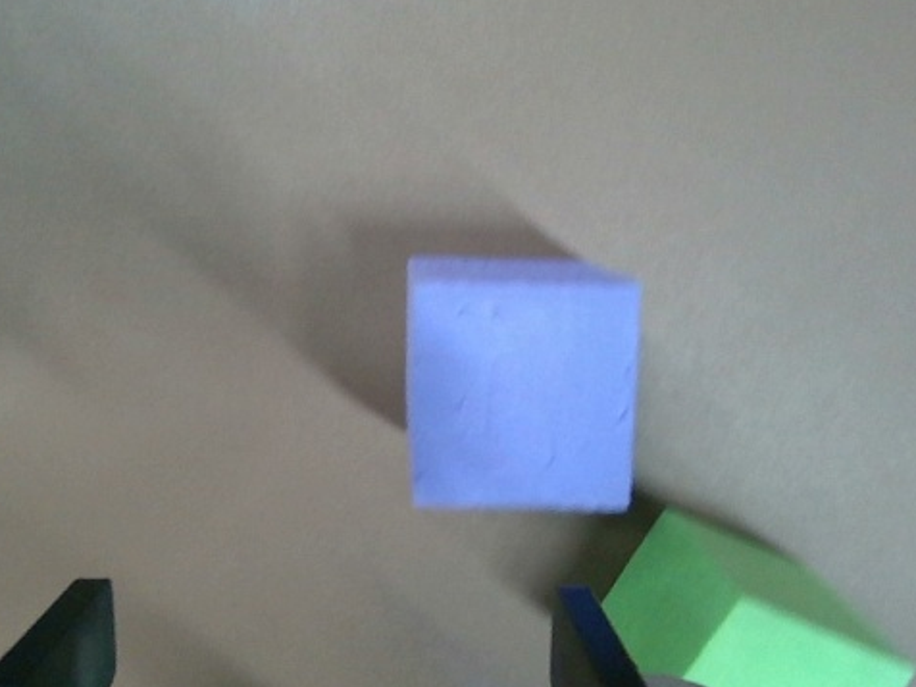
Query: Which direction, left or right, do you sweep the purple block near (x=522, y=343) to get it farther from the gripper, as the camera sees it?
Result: right
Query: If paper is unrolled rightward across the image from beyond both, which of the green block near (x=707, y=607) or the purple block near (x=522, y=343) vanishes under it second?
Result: the green block
